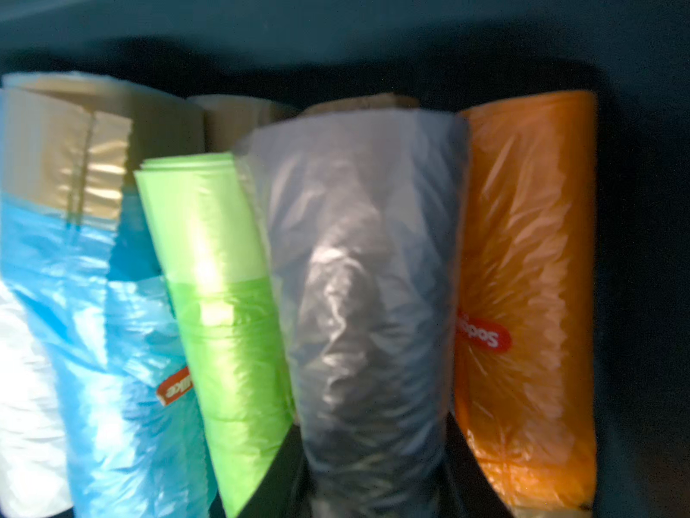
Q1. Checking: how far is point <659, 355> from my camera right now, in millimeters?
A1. The range from the camera to point <659, 355> is 82 mm.

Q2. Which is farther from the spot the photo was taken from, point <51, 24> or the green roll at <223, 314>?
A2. Between point <51, 24> and the green roll at <223, 314>, the more distant from the lens is point <51, 24>.

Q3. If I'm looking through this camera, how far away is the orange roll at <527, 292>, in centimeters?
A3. The orange roll at <527, 292> is at a depth of 8 cm.

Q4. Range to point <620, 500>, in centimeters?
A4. From the viewpoint of this photo, point <620, 500> is 10 cm away.

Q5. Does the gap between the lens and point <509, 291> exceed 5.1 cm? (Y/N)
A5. Y.

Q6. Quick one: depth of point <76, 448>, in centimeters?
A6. From the viewpoint of this photo, point <76, 448> is 9 cm away.

